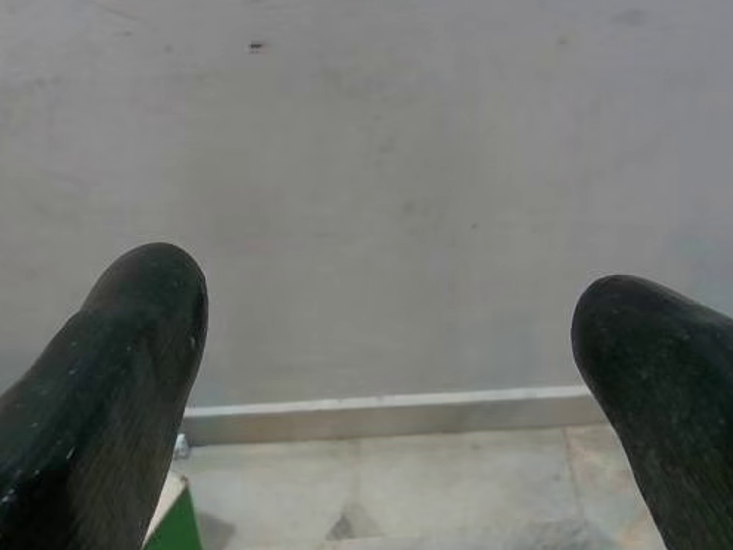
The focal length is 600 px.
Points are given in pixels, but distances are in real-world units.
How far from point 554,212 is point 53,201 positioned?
65.4 centimetres

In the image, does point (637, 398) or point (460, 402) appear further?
point (460, 402)

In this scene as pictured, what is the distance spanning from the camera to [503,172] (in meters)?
0.774

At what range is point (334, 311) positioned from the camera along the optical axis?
0.855 meters

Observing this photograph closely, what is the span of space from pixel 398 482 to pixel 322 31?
2.223ft

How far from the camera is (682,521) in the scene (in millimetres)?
77

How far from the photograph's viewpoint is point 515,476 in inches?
38.44

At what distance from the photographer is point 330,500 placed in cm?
92.7

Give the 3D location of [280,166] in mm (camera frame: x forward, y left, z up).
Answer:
(739, 108, 134)

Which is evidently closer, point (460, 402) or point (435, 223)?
point (435, 223)

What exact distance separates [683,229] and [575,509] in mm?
451

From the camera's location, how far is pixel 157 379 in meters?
0.077

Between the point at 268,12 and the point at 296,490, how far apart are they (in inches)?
27.12

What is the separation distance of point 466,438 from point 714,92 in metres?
0.637

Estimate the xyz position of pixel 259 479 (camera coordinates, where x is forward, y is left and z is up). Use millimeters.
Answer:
(950, 170, -322)

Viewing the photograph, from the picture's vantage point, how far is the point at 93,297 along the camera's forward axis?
81 millimetres

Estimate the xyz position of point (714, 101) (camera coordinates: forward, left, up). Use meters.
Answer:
(0.757, -0.439, 0.219)

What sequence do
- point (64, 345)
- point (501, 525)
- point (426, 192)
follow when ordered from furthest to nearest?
point (501, 525) > point (426, 192) > point (64, 345)

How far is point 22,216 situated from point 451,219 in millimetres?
555

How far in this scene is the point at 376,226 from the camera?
2.597ft

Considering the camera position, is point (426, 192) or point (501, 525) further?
point (501, 525)

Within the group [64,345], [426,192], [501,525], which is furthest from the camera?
[501,525]

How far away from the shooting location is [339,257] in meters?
0.808
